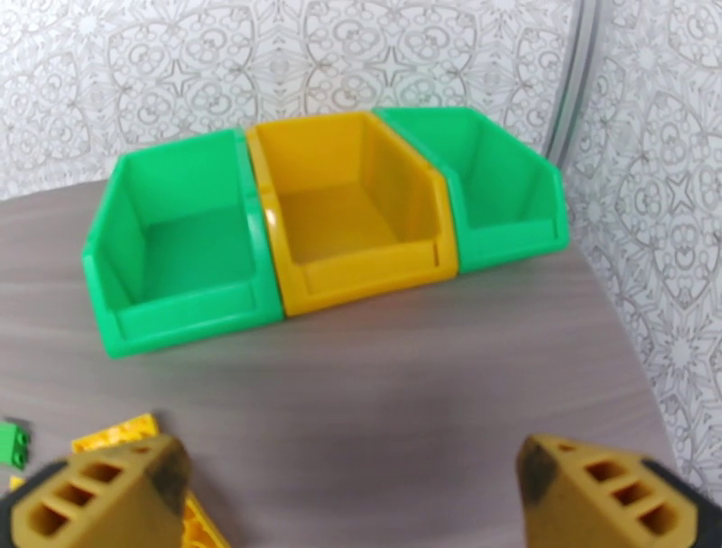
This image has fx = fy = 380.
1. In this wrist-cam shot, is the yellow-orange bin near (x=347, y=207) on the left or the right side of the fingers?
left
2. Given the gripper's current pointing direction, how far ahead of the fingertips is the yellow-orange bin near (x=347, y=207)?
277 millimeters
